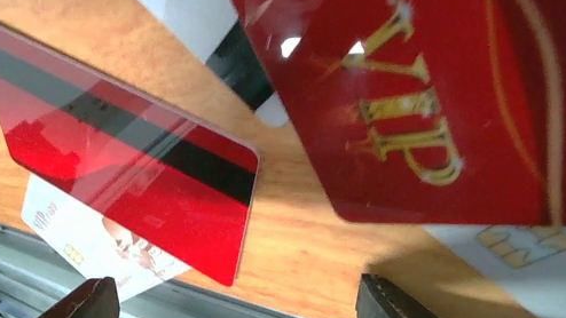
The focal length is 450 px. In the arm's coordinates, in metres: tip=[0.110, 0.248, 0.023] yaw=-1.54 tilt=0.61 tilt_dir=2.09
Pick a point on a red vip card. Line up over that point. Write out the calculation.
Red vip card: pixel (165, 175)
Going straight down, the gripper lands at: (275, 248)
Offset right in the image: about -0.030 m
Offset up in the image: about 0.009 m
Image right, in the arm's axes = (cos(yaw), sin(yaw)) = (cos(-1.54), sin(-1.54)) = (0.031, -1.000)
Image up, in the arm's axes = (-sin(yaw), cos(yaw)) = (1.000, 0.031)
Move = offset right * image right + offset up * image up = -0.030 * (0.031, -1.000) + 0.009 * (1.000, 0.031) = (0.008, 0.030) m
Target = tip + move = (0.110, 0.248) + (0.008, 0.030) = (0.118, 0.278) m
Length of the move = sqrt(0.008^2 + 0.030^2) = 0.031 m
Lined up before moving (within 0.02 m)? 0.031 >= 0.02, so no
